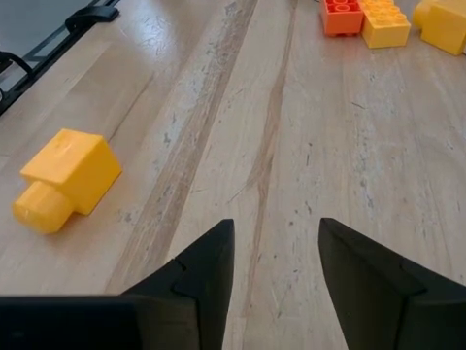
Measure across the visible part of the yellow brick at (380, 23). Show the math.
Actual span ≈ 3.6 cm
Edges: (363, 24), (407, 23)
Span in the image = √((407 - 363)² + (24 - 23)²) = 44 px
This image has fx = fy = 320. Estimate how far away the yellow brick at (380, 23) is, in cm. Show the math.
Distance = focal length × actual span / span in the image = 320 × 3.6 / 44 = 26.2 cm
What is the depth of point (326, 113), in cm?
23.0
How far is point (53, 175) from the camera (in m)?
0.167
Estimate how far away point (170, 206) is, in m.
0.186
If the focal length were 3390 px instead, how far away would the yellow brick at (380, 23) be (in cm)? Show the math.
Distance = focal length × actual span / span in the image = 3390 × 3.6 / 44 = 277.4 cm
